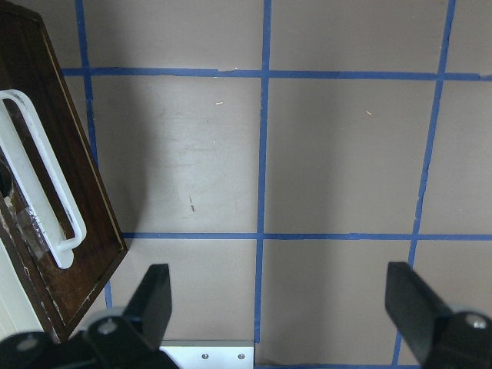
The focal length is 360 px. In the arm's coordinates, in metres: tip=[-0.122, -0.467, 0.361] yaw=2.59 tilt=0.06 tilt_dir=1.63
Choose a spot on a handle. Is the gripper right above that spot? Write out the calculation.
Handle: pixel (62, 246)
Going straight down, the gripper lands at: (257, 146)
Gap right in the image ~ -0.204 m
Gap up in the image ~ -0.074 m
Image right, in the arm's axes = (cos(yaw), sin(yaw)) = (cos(2.59), sin(2.59)) = (-0.852, 0.524)
Image up, in the arm's axes = (-sin(yaw), cos(yaw)) = (-0.524, -0.852)
Move = gap right * image right + gap up * image up = -0.204 * (-0.852, 0.524) + (-0.074) * (-0.524, -0.852) = (0.213, -0.044) m
Target = tip + move = (-0.122, -0.467) + (0.213, -0.044) = (0.091, -0.511) m
Distance to move = sqrt(0.213**2 + (-0.044)**2) = 0.217 m
Lined up (within 0.02 m)? 0.217 >= 0.02, so no
